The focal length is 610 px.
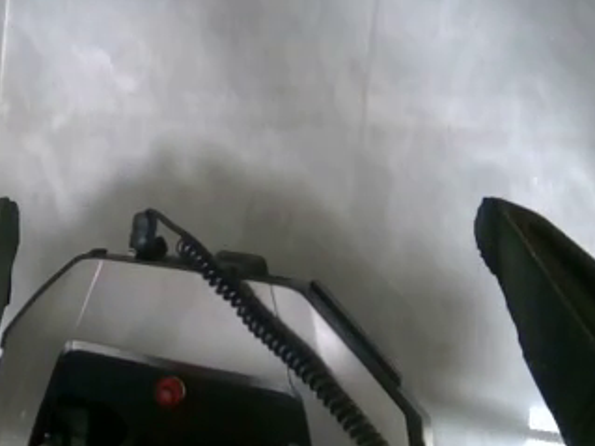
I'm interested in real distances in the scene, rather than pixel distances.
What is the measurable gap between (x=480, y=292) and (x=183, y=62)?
1.598 ft

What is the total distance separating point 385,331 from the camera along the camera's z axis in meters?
0.763

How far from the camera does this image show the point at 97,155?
86.6 centimetres

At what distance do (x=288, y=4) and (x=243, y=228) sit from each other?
11.88 inches

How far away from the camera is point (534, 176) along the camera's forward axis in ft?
2.437

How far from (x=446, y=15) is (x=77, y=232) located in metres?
0.573

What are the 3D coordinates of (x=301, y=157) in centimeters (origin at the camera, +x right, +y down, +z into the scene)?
(0.2, -8.4, 80.3)

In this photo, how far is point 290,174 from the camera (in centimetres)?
80.4

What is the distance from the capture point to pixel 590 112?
738 millimetres

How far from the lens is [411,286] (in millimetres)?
762

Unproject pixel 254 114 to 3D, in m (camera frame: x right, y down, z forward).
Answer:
(-0.059, -0.144, 0.820)

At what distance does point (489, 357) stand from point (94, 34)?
688 millimetres

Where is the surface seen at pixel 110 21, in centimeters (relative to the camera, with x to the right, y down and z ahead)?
(-27.3, -29.6, 87.1)

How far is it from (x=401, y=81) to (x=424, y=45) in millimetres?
49

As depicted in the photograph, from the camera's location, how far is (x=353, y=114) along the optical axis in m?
0.793

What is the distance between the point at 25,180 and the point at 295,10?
1.539 feet

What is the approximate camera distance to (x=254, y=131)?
2.687 ft

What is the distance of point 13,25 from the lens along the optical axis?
902 mm
